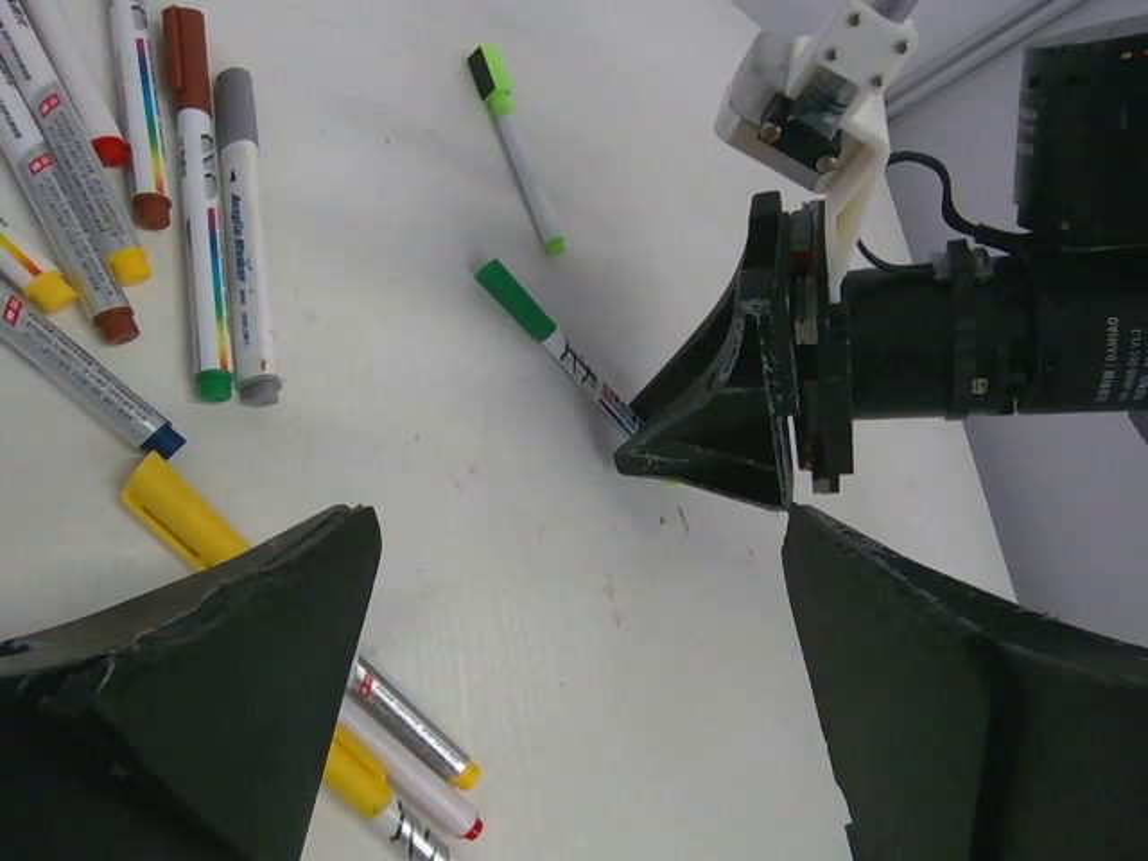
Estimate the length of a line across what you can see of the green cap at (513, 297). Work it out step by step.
Physical span ≈ 4.1 cm
Edges: (484, 265), (547, 336)
Span in pixels = sqrt((547 - 484)^2 + (336 - 265)^2) = 95 px
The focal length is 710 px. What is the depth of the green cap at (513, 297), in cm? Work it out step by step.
Depth = focal length * physical span / span in pixels = 710 * 4.1 / 95 = 30.6 cm
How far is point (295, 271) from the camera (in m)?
0.247
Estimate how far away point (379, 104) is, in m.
0.298
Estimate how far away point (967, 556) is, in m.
0.605
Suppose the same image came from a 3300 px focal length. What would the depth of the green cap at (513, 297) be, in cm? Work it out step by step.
Depth = focal length * physical span / span in pixels = 3300 * 4.1 / 95 = 142.4 cm
